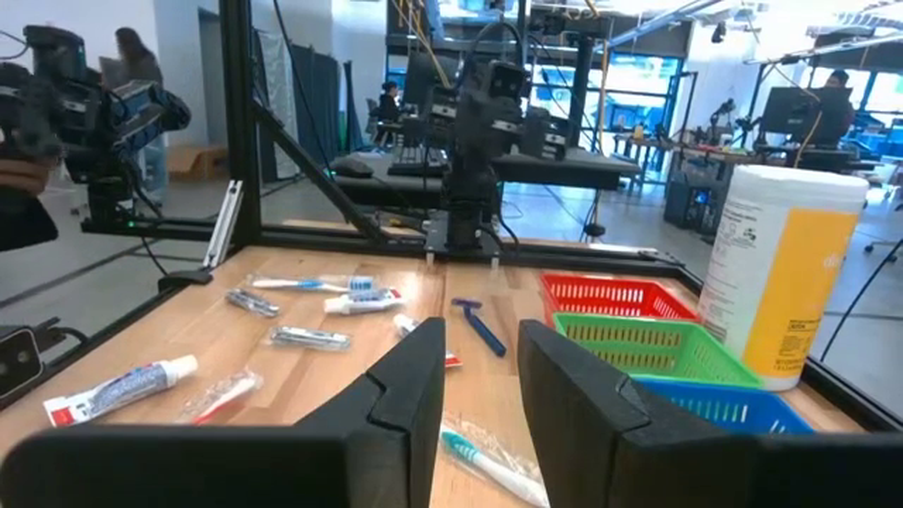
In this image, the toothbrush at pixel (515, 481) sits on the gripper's right.
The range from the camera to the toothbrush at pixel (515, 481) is thirty-one centimetres.
